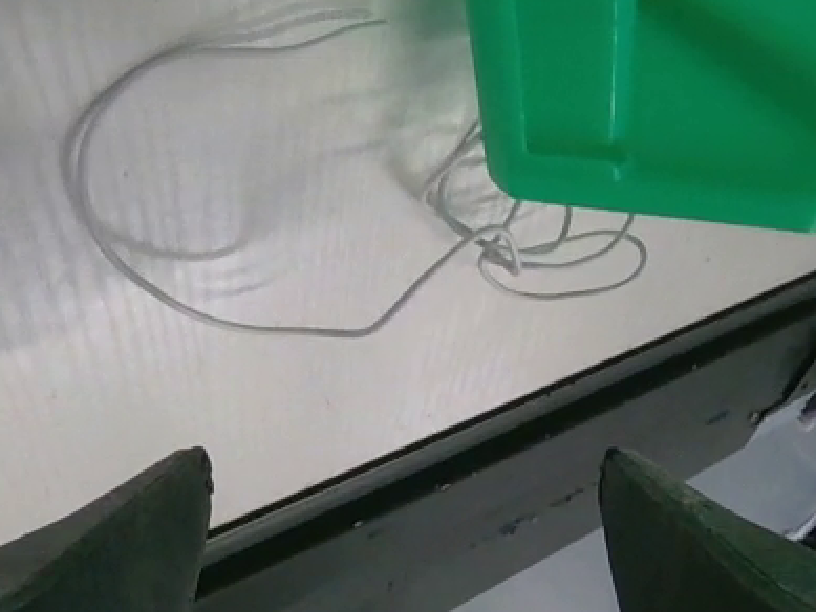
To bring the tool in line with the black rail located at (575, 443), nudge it right.
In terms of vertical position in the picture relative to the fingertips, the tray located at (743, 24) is further up.
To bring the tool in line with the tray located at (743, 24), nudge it right.
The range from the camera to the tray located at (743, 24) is 17.3 centimeters.
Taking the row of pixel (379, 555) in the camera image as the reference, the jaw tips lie above it.
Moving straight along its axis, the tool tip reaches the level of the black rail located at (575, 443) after 13.1 centimeters.
